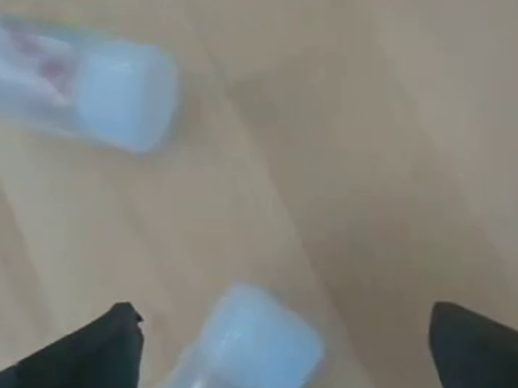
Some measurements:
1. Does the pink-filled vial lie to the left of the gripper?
Yes.
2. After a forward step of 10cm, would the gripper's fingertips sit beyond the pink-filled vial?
Yes.
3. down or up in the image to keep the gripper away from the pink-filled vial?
Down.
